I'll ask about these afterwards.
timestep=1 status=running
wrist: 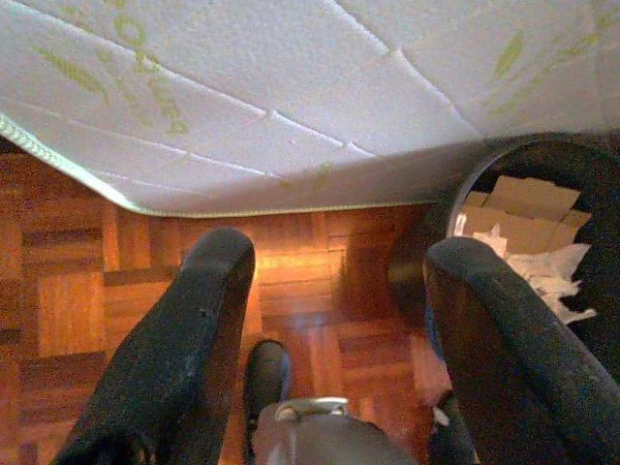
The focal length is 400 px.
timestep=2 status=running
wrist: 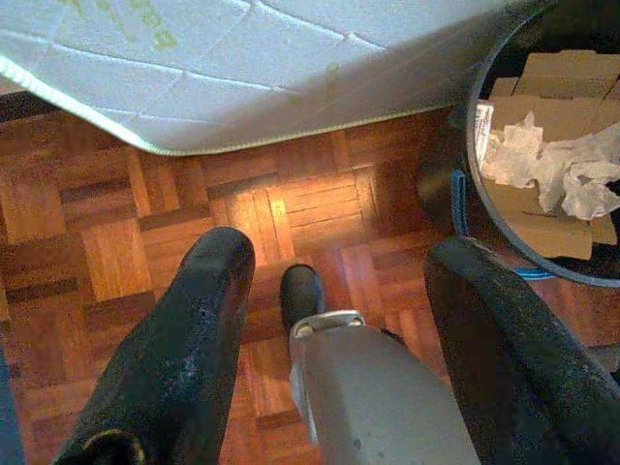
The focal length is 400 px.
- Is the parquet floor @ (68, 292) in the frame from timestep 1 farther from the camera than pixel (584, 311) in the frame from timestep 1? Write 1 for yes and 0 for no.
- 1
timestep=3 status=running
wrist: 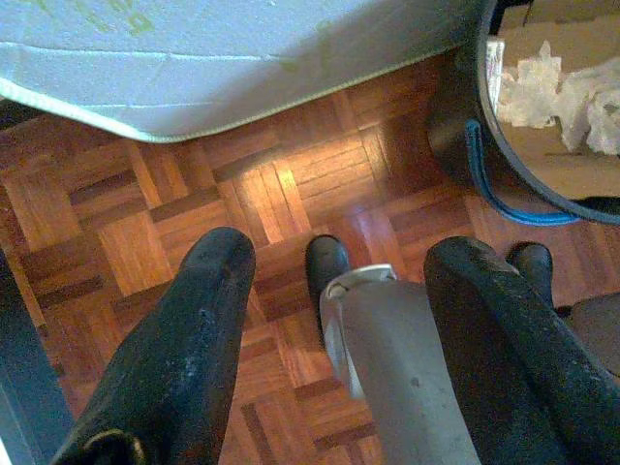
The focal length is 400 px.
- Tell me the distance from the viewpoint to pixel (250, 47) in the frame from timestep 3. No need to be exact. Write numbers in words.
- Three hundred sixty-four millimetres.
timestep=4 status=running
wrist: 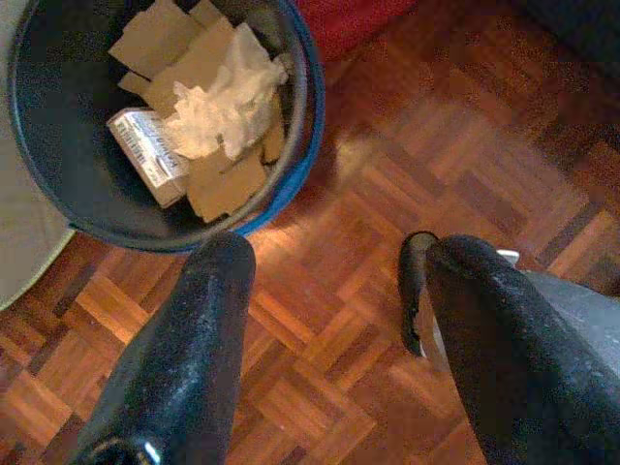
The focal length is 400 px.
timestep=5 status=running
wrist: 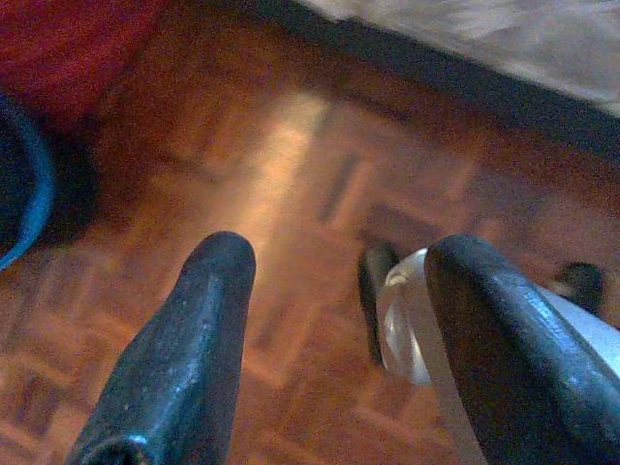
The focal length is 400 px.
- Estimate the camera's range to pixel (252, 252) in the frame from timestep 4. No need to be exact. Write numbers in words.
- One hundred three millimetres.
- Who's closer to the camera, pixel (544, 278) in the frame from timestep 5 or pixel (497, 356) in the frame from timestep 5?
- Pixel (497, 356) in the frame from timestep 5.
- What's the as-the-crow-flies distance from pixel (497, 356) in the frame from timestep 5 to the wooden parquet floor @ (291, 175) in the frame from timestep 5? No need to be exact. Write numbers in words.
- Six hundred eleven millimetres.
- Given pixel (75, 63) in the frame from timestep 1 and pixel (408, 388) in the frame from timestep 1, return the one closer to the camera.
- Pixel (75, 63) in the frame from timestep 1.
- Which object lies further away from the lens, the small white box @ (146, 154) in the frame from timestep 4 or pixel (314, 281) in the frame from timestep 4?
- Pixel (314, 281) in the frame from timestep 4.
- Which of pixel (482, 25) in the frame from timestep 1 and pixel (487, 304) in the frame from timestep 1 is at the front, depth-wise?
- Pixel (487, 304) in the frame from timestep 1.
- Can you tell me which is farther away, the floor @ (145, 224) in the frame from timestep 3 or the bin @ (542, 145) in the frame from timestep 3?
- The floor.
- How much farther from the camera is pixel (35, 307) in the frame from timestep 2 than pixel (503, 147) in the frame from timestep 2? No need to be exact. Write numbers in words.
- One hundred thirty-five millimetres.
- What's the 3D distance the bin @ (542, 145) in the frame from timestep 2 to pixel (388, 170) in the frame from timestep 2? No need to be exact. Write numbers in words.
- Two hundred twenty-five millimetres.
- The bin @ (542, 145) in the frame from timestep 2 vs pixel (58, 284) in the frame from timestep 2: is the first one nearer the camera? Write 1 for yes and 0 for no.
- 1
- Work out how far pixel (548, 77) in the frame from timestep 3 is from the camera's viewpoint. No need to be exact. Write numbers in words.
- Four hundred seventy-two millimetres.
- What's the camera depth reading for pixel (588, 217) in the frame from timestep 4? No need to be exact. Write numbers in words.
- Five hundred ninety-three millimetres.
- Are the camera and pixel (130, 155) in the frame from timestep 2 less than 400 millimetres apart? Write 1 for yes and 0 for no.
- 0
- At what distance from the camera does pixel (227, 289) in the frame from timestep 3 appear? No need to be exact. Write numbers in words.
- Seventy-six millimetres.
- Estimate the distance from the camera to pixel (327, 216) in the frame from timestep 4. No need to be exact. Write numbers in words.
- Six hundred forty-eight millimetres.
